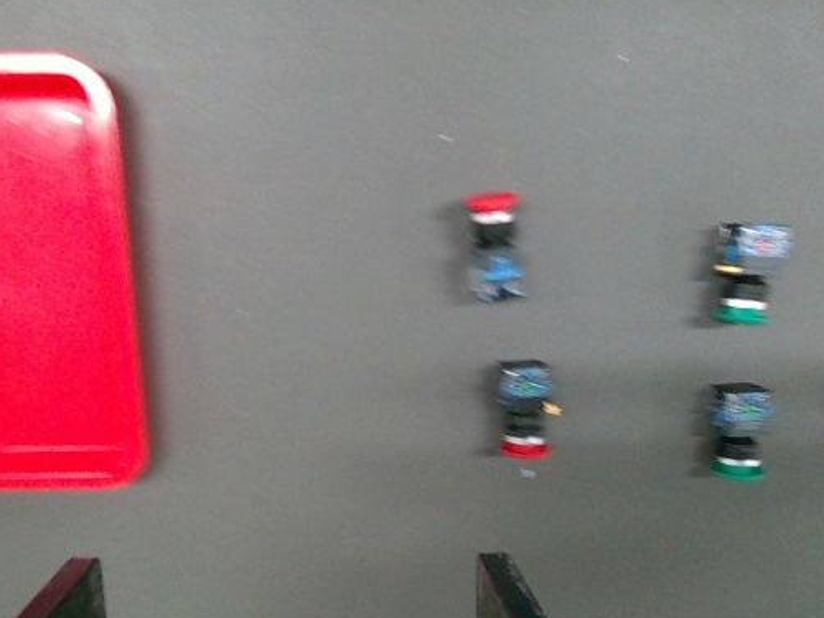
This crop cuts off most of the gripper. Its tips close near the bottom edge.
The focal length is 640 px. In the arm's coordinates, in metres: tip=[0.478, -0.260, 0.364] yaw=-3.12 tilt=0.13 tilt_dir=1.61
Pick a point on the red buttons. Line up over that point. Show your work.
Red buttons: pixel (493, 249)
Going straight down, the gripper lands at: (319, 334)
Error right in the image: about 0.134 m
Error up in the image: about 0.068 m
Image right, in the arm's axes = (cos(yaw), sin(yaw)) = (cos(-3.12), sin(-3.12)) = (-1.000, -0.022)
Image up, in the arm's axes = (-sin(yaw), cos(yaw)) = (0.022, -1.000)
Move = error right * image right + error up * image up = 0.134 * (-1.000, -0.022) + 0.068 * (0.022, -1.000) = (-0.133, -0.071) m
Target = tip + move = (0.478, -0.260) + (-0.133, -0.071) = (0.345, -0.331) m
Distance to move = sqrt((-0.133)^2 + (-0.071)^2) = 0.151 m
Already lined up (within 0.02 m)? 0.151 >= 0.02, so no
